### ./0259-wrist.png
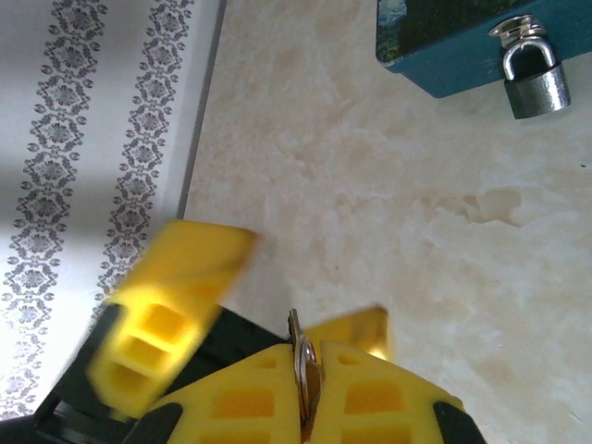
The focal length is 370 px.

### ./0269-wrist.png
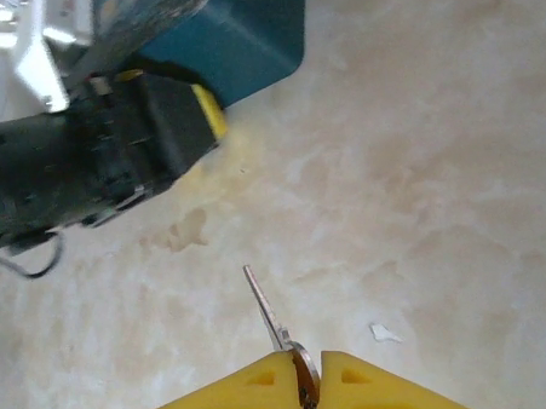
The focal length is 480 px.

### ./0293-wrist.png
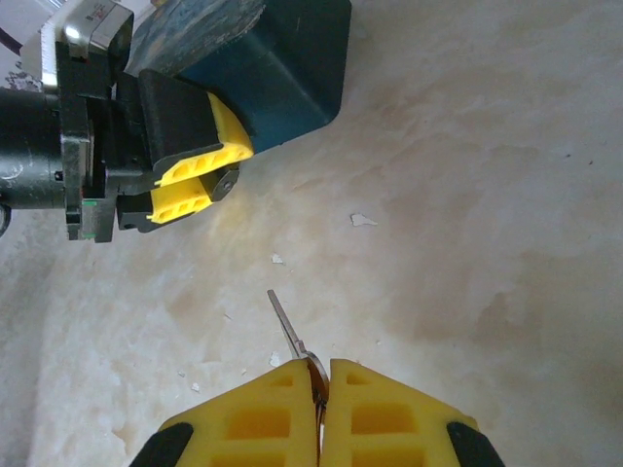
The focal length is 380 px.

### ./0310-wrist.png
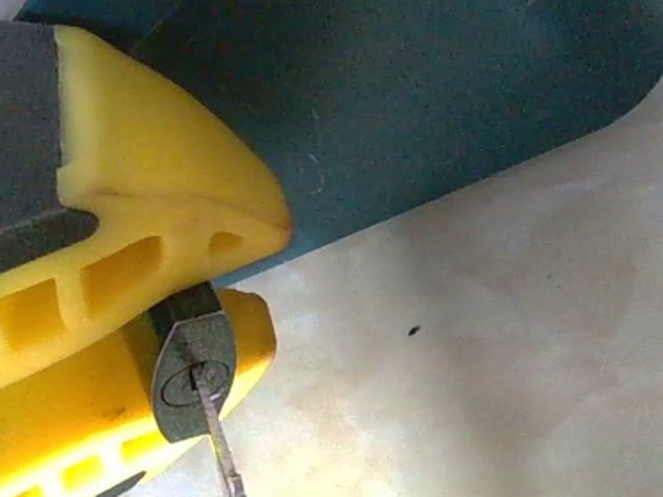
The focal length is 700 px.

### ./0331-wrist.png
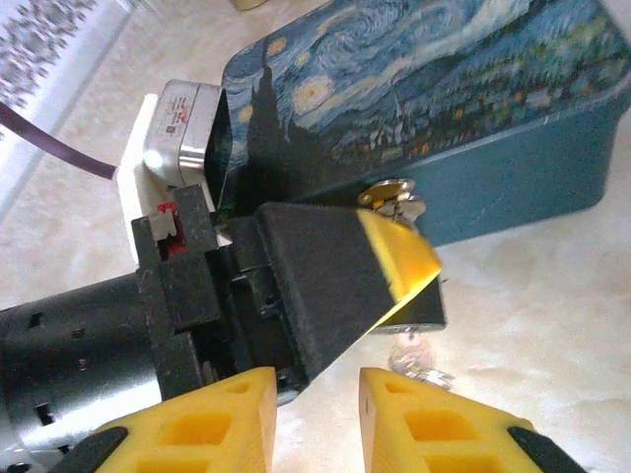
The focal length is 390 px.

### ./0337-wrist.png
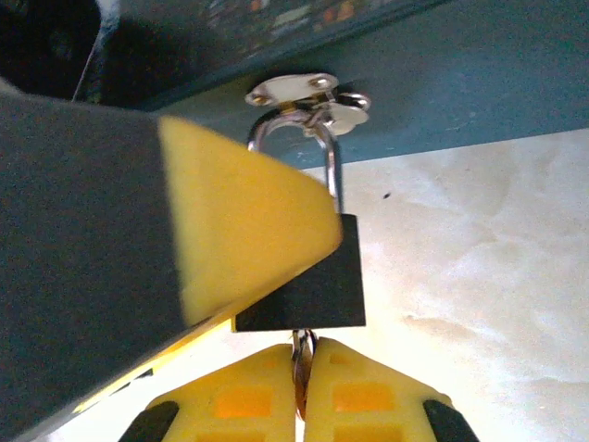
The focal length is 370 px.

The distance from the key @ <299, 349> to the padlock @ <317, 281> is 0.019 metres.
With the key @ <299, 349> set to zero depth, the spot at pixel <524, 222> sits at 0.026 metres.
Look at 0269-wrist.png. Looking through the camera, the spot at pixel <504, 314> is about 0.169 metres away.
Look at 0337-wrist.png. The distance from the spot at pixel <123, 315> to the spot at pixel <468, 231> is 0.106 metres.
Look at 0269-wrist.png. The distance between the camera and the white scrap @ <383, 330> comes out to 0.202 metres.
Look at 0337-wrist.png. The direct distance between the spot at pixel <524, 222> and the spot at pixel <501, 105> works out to 0.038 metres.
